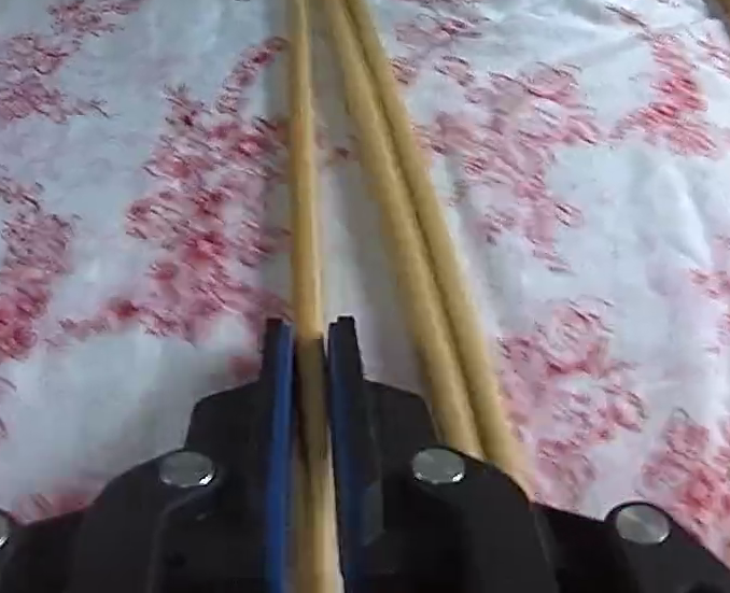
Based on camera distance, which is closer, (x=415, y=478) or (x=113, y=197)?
(x=415, y=478)

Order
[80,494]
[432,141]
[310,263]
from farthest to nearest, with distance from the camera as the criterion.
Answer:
[432,141] > [310,263] > [80,494]

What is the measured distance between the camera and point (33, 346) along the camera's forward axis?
12.8 centimetres

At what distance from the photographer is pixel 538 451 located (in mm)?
127

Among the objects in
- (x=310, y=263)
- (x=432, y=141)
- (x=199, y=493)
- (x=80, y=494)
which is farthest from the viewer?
(x=432, y=141)

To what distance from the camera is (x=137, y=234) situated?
14.4cm

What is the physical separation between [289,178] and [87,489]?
8.4 cm

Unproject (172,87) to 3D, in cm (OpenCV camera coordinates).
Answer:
(-5.2, -5.6, 16.7)

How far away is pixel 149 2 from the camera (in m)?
0.185

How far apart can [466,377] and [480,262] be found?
0.095ft

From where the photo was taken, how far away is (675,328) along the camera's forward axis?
0.142m

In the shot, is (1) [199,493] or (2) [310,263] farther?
(2) [310,263]

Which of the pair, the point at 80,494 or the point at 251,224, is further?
the point at 251,224

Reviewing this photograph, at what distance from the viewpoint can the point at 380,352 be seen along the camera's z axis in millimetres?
136

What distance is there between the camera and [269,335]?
0.116 m

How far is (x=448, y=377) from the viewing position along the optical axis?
131 millimetres

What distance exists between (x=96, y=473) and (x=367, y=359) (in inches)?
2.30

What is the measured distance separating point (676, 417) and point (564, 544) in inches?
2.81

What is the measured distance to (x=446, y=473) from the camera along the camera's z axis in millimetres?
80

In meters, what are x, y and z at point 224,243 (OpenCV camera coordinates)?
(-0.031, -0.011, 0.145)

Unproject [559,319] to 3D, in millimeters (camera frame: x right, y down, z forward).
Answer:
(43, 6, 142)

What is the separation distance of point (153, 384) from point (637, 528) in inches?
3.70

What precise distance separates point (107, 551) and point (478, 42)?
171 mm
